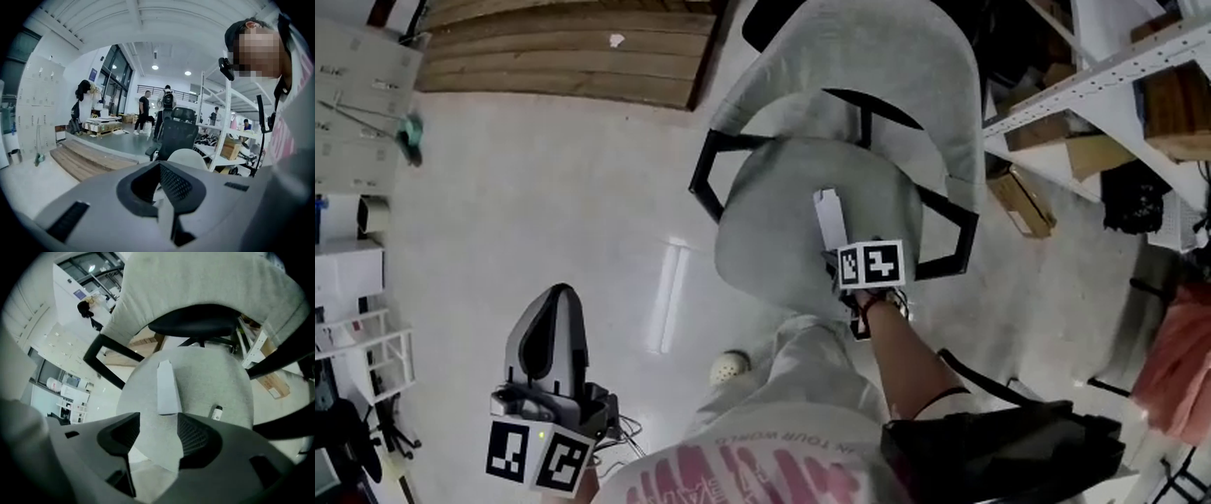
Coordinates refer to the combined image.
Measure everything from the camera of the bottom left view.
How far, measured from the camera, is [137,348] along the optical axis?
102.3 centimetres

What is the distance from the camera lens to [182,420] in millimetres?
80

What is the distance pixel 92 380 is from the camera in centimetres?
169.8

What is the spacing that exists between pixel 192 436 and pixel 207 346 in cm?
81.5

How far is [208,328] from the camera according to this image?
0.214 metres

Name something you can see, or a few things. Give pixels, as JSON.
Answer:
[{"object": "backrest", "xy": [197, 281]}, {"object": "chair seat", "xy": [216, 379]}]

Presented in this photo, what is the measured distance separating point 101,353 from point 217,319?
2.710m

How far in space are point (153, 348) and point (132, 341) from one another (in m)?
0.424

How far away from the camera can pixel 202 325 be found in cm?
21.9

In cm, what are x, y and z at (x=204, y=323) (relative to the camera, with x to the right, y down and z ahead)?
(17.0, -19.7, 21.2)

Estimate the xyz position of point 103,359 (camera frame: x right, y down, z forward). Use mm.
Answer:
(-1675, -538, 1938)

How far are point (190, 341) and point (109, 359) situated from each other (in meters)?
1.792

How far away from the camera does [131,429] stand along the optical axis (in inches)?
2.92

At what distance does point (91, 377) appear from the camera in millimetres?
1684

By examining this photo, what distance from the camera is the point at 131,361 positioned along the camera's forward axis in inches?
39.23
